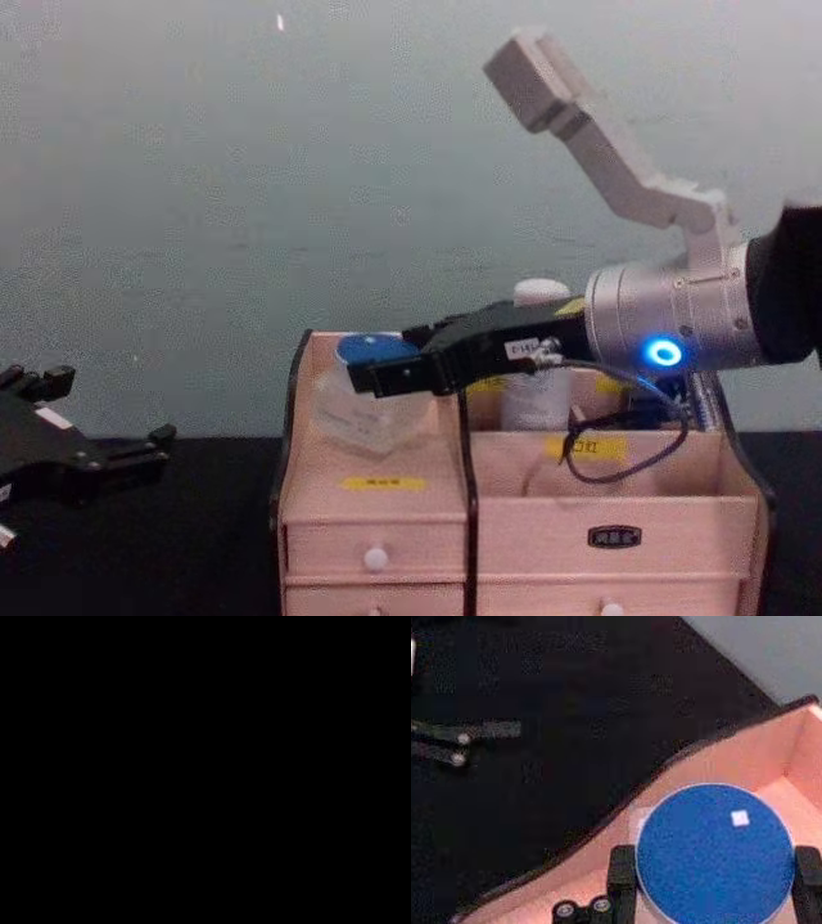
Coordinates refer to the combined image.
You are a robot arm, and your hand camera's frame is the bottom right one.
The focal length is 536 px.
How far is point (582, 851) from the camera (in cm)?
22.9
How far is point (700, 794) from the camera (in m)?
0.162
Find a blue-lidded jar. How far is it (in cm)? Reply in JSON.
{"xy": [715, 839], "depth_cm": 15.6}
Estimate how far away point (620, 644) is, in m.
0.524
